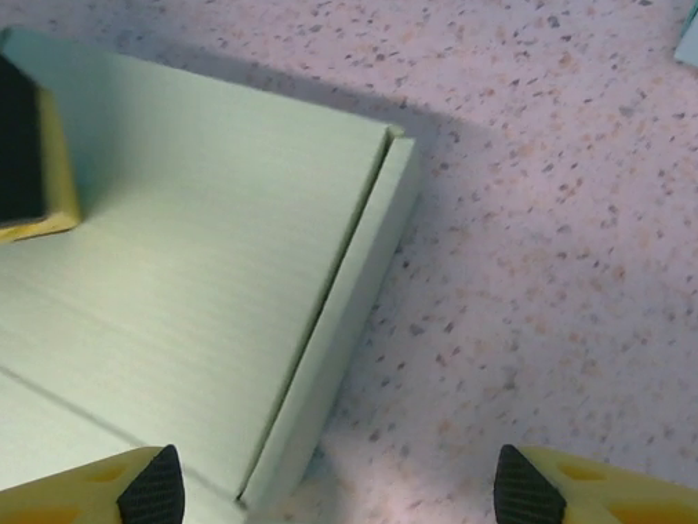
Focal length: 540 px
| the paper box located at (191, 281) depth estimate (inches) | 5.7 |
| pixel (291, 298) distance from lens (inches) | 5.4 |
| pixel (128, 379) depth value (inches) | 5.5 |
